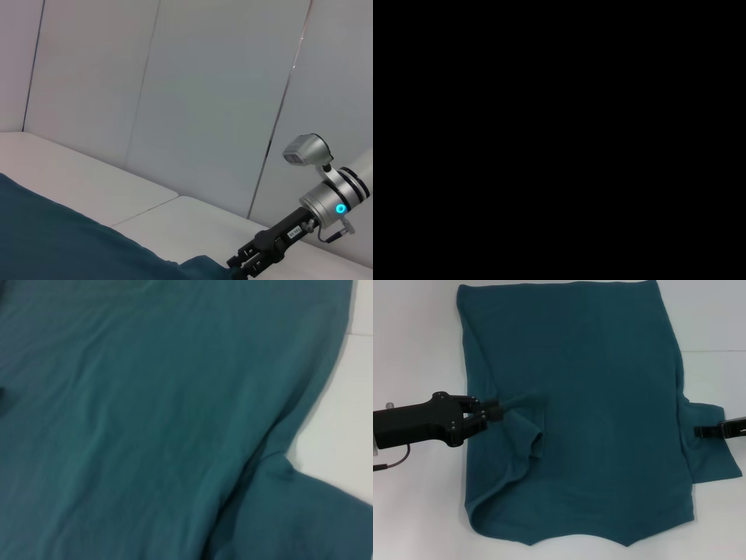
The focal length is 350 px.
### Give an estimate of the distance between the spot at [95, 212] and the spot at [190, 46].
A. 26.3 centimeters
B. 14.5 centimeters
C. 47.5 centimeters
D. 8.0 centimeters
C

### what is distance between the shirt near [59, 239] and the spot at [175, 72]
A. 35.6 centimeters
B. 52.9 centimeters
B

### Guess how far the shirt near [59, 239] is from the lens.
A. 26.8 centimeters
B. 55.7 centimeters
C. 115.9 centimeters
B

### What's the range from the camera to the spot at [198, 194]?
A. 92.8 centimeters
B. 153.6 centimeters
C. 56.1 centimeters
A

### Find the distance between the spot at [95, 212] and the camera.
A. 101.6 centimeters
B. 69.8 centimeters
B

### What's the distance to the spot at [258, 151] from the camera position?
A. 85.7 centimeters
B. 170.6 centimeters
A

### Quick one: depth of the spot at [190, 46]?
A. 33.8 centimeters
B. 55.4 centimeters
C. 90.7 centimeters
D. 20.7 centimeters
C

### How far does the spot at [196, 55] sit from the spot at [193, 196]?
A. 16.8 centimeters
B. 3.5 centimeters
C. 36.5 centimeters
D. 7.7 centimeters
C

